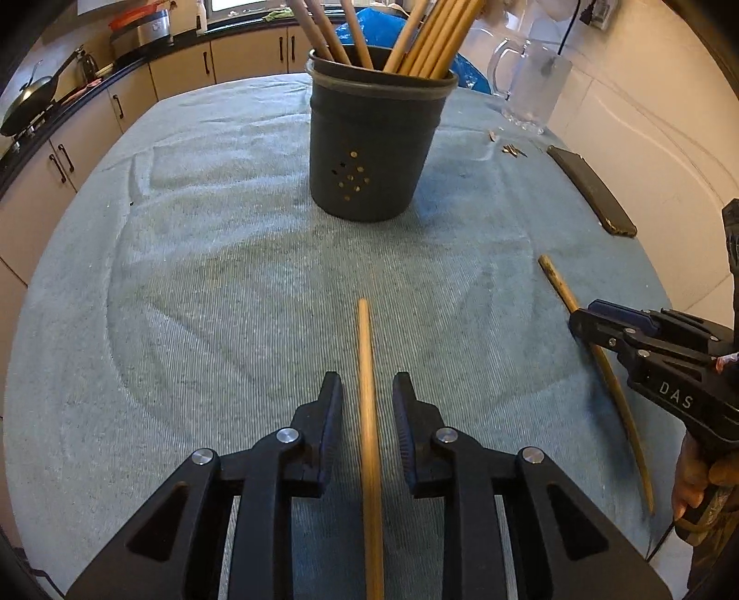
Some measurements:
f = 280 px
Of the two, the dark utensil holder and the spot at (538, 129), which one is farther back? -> the spot at (538, 129)
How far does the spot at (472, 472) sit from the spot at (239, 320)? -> 126 mm
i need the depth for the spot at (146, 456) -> 95 mm
